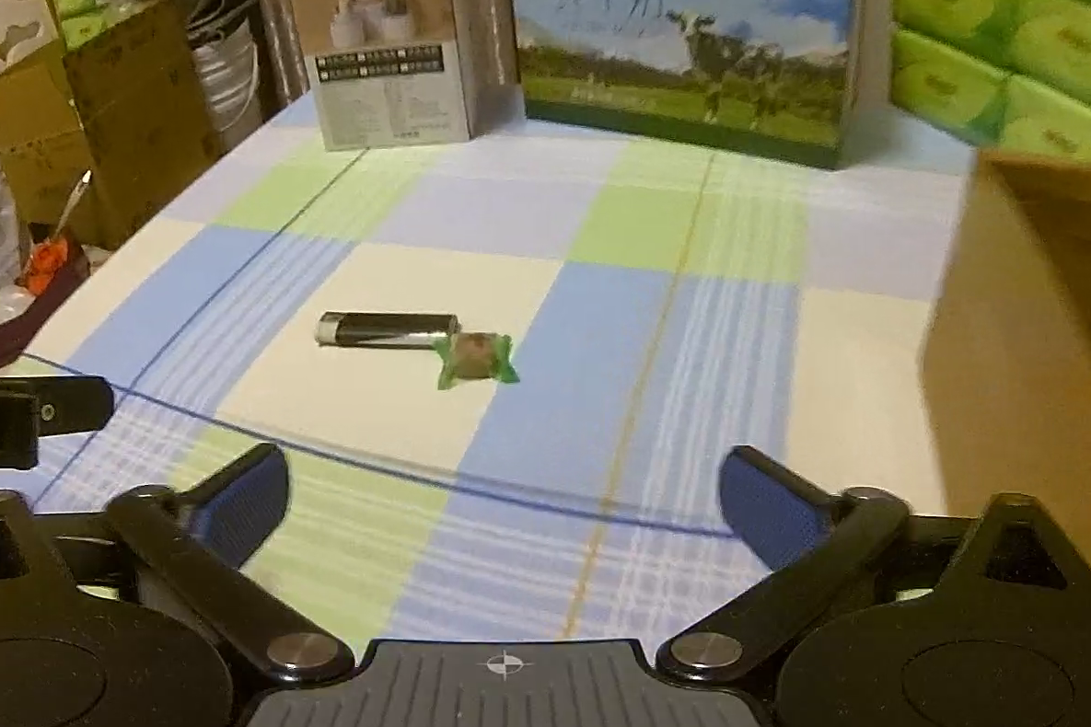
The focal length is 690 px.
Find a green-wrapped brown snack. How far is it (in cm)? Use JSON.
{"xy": [471, 354], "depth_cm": 36.7}
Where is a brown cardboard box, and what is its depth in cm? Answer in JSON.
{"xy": [1055, 396], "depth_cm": 16.3}
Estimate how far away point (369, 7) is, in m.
0.515
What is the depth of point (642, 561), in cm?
26.6
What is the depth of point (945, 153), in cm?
49.9
